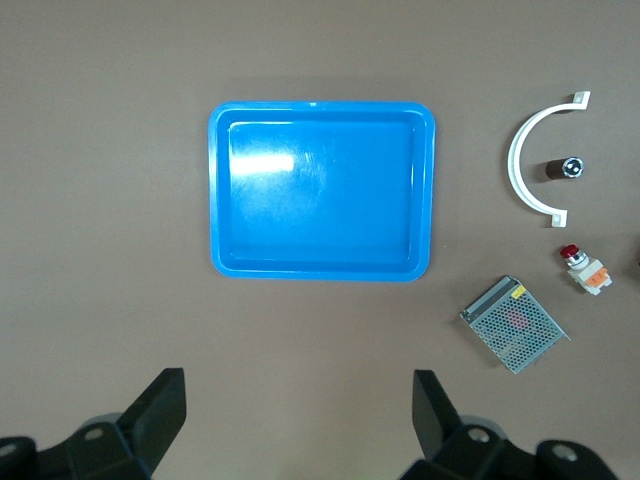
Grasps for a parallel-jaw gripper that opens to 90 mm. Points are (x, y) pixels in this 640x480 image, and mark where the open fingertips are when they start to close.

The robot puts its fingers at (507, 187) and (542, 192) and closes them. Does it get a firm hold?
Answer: No

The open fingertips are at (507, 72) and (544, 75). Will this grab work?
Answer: No

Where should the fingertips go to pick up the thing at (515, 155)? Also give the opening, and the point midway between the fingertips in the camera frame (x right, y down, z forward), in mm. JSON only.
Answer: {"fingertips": [[499, 156], [520, 158]], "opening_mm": 32, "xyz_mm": [283, -132, 583]}

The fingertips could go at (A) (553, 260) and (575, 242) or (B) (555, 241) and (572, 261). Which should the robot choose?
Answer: A

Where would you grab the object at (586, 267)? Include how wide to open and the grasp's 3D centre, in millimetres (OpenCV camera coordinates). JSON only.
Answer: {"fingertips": [[562, 279], [593, 254]], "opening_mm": 59, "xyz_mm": [394, 35, 595]}

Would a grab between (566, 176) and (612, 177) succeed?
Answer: No

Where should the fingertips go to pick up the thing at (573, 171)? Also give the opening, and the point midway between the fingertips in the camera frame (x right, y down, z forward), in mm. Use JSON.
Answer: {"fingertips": [[559, 153], [563, 183]], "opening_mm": 45, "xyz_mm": [356, -113, 573]}

